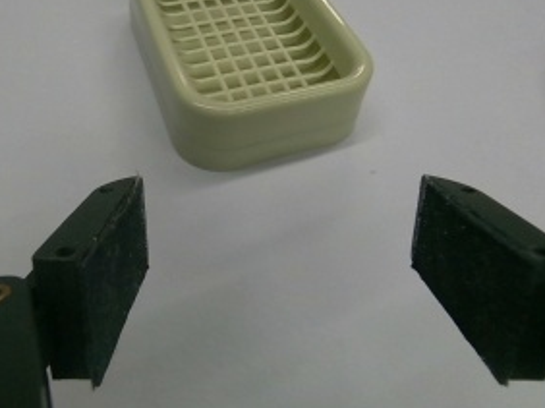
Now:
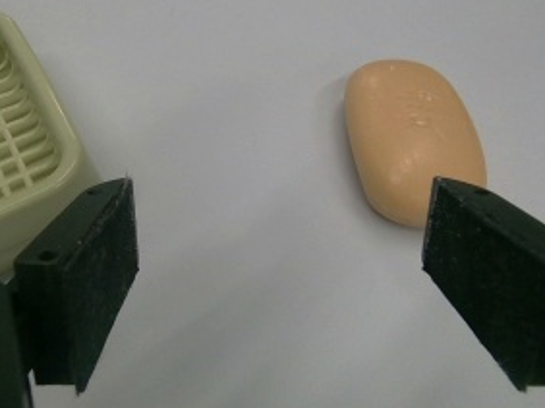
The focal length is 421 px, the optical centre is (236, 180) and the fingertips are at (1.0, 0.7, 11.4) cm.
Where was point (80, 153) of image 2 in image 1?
[370, 64]
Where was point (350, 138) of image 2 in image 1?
out of view
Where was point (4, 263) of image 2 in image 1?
[279, 149]
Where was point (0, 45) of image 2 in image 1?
out of view
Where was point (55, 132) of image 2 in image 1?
[337, 44]
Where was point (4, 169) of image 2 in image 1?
[281, 70]
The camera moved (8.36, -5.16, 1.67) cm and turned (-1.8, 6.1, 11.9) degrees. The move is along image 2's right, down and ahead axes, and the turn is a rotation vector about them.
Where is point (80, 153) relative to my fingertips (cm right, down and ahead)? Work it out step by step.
Match in image 1: (370, 64)
Lens distortion: small
Without the rotation = (370, 64) rotated by (1.8, -6.1, -11.9) degrees = (296, 32)
Shift in x = 296 − 80 = 216 px
Pixels from centre = 296 − 236 = 60 px
Depth = (focal length × move right − pixels from centre × move ahead) ÷ shift = (421 × 8.36 − 60 × 1.67) ÷ 216 = (3519.56 − 100.2) ÷ 216 = 3419.36 ÷ 216 = 15.8 cm
Right of the camera = (x − centre x) × depth ÷ focal length = (80 − 236) × 15.8 ÷ 421 = -5.9 cm
Down from the camera = (y − centre y) × depth ÷ focal length = (153 − 180) × 15.8 ÷ 421 = -1.0 cm
Offset = (right, down, depth) − fingertips = (-5.9, -1.0, 15.8) − (1.0, 0.7, 11.4) = (-6.9, -1.7, 4.4) cm
Would closing now pinch that exact spot? no
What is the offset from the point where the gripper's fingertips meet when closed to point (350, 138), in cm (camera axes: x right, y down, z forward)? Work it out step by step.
Match in image 1: out of view, so can't triangulate
Depth ≈ 19.1 cm
Right of the camera = (x − centre x) × depth ÷ focal length = (350 − 236) × 19.1 ÷ 421 = 5.2 cm
Down from the camera = (y − centre y) × depth ÷ focal length = (138 − 180) × 19.1 ÷ 421 = -1.9 cm
Offset = (right, down, depth) − fingertips = (5.2, -1.9, 19.1) − (1.0, 0.7, 11.4) = (4.2, -2.6, 7.7) cm
Would closing now pinch that exact spot? no
